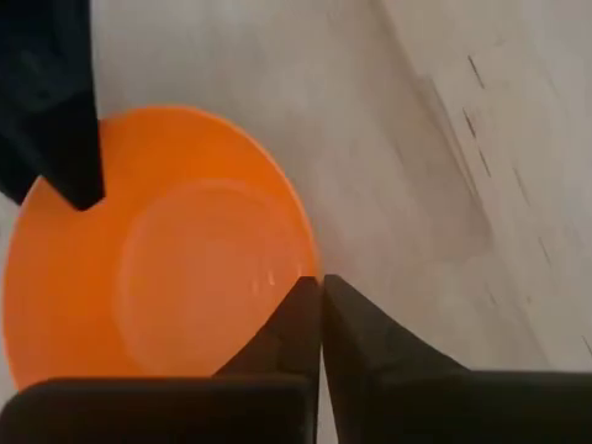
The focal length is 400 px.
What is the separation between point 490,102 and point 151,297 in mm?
151

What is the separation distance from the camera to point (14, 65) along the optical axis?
4.15 inches

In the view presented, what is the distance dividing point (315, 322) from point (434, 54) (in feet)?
0.427

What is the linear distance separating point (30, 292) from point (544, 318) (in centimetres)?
17.8

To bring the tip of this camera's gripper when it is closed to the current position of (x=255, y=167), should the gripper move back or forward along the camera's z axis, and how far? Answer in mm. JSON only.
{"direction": "forward", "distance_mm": 27}

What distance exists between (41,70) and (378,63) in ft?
0.396

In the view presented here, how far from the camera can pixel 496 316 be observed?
0.146 metres

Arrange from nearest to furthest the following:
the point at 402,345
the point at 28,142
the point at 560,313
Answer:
the point at 402,345 < the point at 28,142 < the point at 560,313

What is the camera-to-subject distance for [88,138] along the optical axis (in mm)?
126

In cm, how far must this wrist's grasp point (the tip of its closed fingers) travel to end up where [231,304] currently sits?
5.5

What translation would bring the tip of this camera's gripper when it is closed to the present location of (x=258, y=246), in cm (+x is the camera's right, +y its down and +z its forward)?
(-2.1, -1.0, 4.1)

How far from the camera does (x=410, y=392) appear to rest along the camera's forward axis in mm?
52

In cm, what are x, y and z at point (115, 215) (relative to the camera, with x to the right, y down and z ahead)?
(-7.0, -0.3, 15.2)

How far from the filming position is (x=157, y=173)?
14.8cm

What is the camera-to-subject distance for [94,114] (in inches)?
4.91

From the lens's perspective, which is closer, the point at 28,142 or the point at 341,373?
the point at 341,373

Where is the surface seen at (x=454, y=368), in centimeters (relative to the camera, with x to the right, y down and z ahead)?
(2.5, 2.3, 6.3)

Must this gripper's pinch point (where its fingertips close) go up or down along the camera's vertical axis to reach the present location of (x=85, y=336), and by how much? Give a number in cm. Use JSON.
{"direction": "down", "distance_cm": 2.3}

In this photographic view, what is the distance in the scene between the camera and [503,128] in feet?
0.501

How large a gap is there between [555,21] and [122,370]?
0.210m

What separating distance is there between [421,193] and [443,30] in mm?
66

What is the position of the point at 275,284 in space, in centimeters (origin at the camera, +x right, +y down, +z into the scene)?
(-0.8, 2.3, 14.9)

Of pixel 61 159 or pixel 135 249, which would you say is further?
pixel 135 249

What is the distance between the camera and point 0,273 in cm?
19.1

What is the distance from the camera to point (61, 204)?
0.452ft

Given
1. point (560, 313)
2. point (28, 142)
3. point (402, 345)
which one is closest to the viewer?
point (402, 345)

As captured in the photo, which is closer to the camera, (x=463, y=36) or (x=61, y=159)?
(x=61, y=159)
